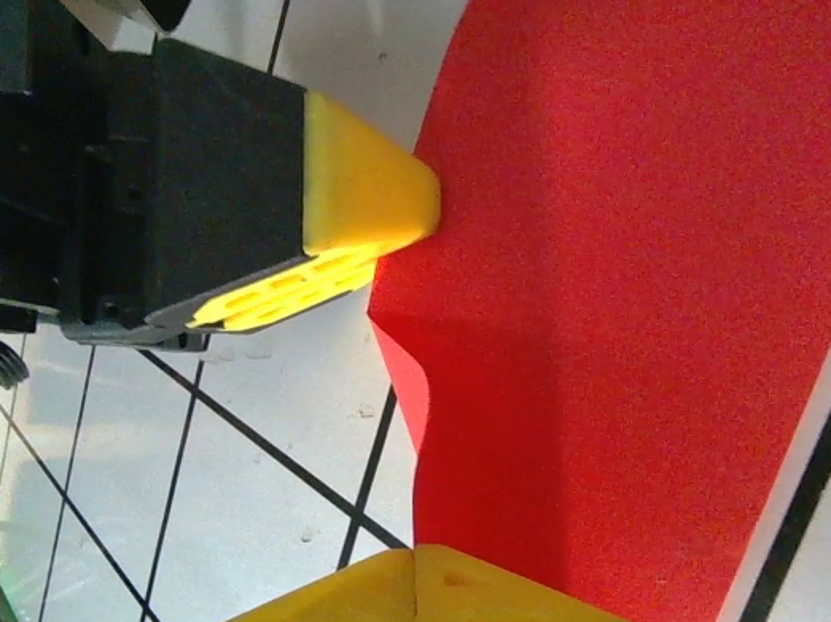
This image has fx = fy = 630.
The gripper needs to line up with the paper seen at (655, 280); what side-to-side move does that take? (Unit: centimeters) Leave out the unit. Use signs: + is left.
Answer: -4.9
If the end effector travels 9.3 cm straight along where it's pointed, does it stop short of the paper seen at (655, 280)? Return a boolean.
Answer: false
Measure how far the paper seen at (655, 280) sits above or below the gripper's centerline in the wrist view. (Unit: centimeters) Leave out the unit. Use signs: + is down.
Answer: -2.9
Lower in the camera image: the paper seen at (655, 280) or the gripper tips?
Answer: the gripper tips
